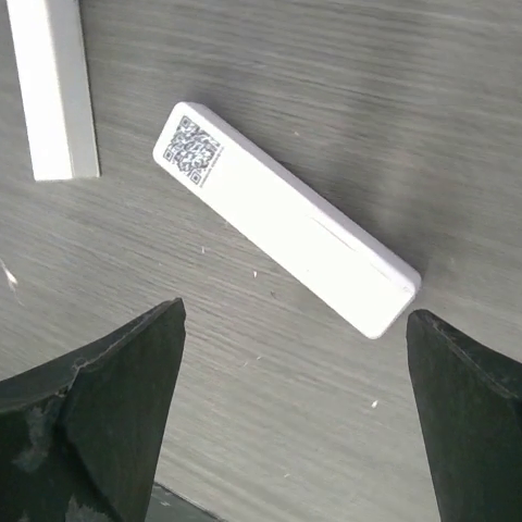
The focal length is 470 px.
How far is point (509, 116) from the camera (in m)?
0.200
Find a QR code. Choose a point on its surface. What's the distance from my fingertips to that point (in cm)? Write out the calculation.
Where the fingertips would meet: pixel (293, 316), depth ≈ 14.9 cm
QR code: pixel (193, 151), depth ≈ 23.5 cm
Ahead = object depth − fingertip depth = 23.5 − 14.9 = 8.6 cm
Right of the fingertips ≈ -5.2 cm
Down from the fingertips ≈ -7.2 cm
Straight-line distance = √(ahead² + right² + down²) = √(8.6² + (-5.2)² + (-7.2)²) = 12.4 cm
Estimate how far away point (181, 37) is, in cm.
24.7
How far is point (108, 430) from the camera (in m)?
0.092
